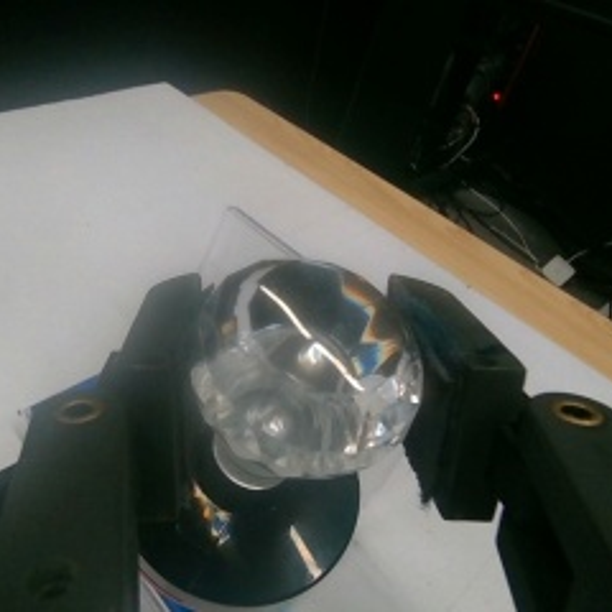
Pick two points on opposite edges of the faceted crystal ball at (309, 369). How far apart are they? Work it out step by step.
Real size ~ 3.4 cm
Edges: (195, 369), (419, 369)
Size in pixels = 419 - 195 = 224 px
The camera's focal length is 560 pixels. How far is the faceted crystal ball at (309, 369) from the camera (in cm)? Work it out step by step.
Depth = focal length * real size / size in pixels = 560 * 3.4 / 224 = 8.5 cm
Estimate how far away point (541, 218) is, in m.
1.807
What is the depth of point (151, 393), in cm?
7.6
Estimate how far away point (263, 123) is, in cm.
60.6
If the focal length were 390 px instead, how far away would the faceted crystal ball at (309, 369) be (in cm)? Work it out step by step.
Depth = focal length * real size / size in pixels = 390 * 3.4 / 224 = 5.9 cm
